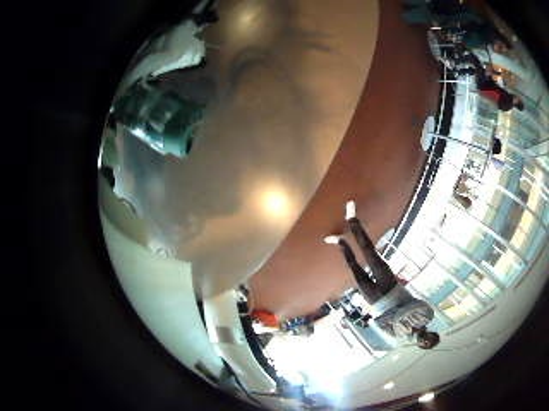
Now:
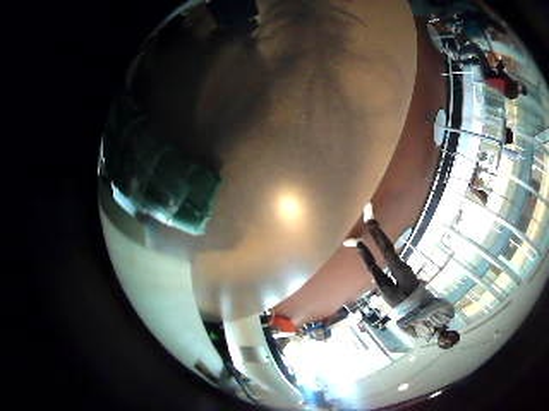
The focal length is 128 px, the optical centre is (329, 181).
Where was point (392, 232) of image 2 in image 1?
[374, 231]
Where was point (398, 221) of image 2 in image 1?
[381, 221]
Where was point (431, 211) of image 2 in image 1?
[414, 213]
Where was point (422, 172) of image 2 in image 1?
[407, 175]
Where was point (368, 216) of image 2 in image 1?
[350, 214]
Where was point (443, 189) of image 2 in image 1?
[427, 193]
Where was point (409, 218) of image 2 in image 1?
[392, 219]
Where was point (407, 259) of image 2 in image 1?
[388, 259]
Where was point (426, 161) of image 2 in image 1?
[411, 165]
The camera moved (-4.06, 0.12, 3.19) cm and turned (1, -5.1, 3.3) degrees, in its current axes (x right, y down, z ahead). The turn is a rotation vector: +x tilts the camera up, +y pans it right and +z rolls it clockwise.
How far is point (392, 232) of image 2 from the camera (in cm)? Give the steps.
In image 1: (374, 231)
Lens distortion: too large to triangulate
Estimated depth ≈ 191.3 cm
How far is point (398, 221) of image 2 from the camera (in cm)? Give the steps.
In image 1: (381, 221)
Lens distortion: too large to triangulate
Estimated depth ≈ 189.1 cm
